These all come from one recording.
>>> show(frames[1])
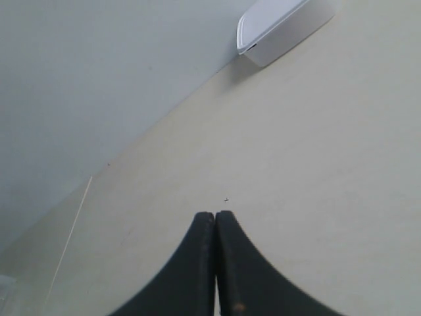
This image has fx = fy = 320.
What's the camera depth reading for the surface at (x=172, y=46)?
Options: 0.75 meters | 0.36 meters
0.75 meters

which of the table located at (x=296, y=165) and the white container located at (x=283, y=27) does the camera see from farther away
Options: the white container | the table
the white container

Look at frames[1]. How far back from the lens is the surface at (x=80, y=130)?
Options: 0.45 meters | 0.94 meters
0.94 meters

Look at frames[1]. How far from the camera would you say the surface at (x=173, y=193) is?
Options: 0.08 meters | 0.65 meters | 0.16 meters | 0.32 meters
0.65 meters

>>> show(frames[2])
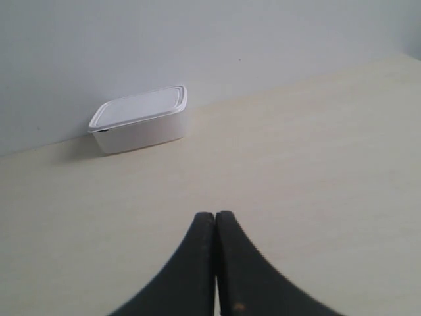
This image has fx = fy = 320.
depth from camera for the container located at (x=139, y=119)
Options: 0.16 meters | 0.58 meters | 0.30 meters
0.58 meters

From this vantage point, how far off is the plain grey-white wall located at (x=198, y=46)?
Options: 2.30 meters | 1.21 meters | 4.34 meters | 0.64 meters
0.64 meters

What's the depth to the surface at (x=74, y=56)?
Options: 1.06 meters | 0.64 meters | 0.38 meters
0.64 meters

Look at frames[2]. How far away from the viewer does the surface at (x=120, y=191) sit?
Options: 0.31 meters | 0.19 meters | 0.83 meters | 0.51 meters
0.51 meters

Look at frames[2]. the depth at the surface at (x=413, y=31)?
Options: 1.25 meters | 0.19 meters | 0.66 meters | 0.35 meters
0.66 meters

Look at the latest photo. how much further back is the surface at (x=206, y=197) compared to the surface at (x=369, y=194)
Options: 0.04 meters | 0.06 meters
0.06 meters

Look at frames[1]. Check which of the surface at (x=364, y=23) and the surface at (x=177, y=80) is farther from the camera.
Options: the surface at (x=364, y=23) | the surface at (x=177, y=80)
the surface at (x=177, y=80)

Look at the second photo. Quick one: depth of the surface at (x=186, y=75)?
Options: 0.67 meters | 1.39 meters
0.67 meters

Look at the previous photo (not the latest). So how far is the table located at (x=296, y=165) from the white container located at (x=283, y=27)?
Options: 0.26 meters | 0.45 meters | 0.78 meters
0.26 meters

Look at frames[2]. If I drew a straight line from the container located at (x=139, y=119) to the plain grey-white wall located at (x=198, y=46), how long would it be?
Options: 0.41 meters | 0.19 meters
0.19 meters

